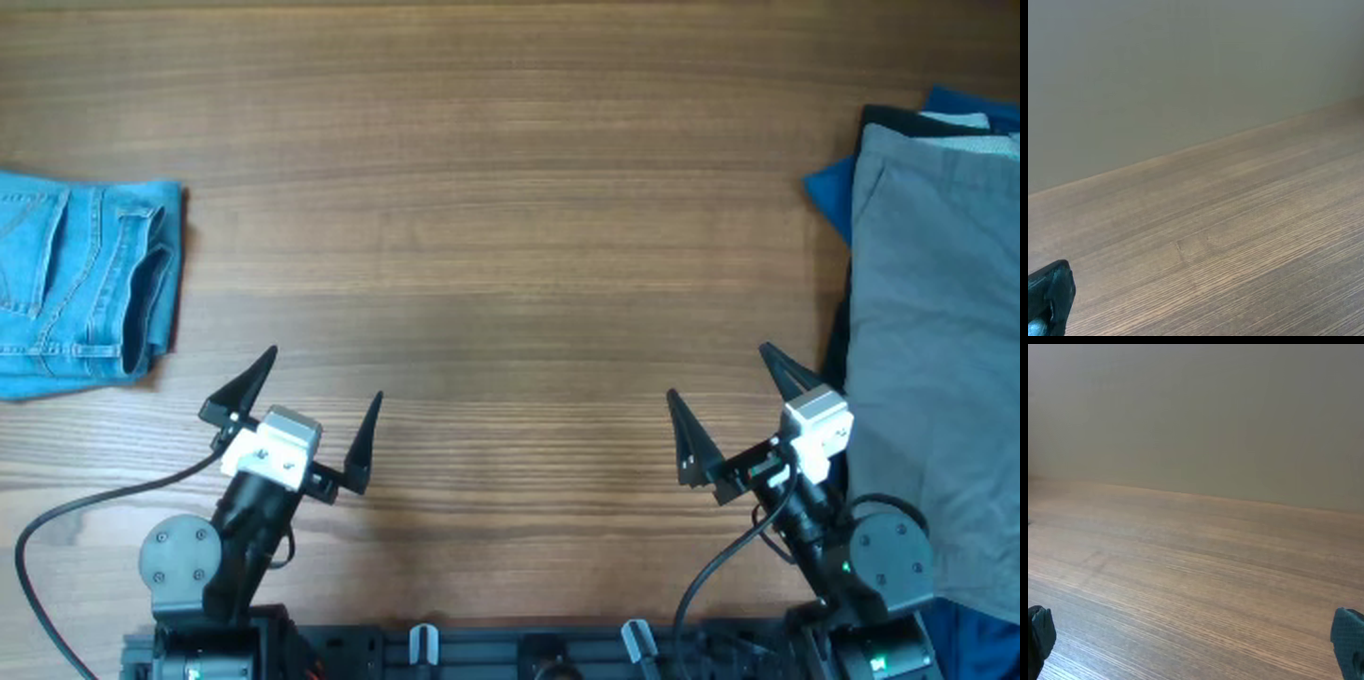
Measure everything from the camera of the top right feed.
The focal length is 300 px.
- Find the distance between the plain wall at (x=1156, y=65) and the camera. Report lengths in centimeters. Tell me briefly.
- Looking through the camera, the plain wall at (x=1156, y=65) is about 56.6 centimeters away.
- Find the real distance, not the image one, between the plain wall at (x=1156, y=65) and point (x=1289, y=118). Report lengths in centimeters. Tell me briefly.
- Measured in 3D, the distance from the plain wall at (x=1156, y=65) to point (x=1289, y=118) is 33.0 centimeters.
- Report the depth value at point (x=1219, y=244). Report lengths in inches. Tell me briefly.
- Point (x=1219, y=244) is at a depth of 14.5 inches.
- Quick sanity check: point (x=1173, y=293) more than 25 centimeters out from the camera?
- yes
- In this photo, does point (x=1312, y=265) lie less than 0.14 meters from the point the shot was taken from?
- no
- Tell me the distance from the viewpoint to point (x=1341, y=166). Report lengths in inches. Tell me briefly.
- From the viewpoint of this photo, point (x=1341, y=166) is 18.7 inches away.
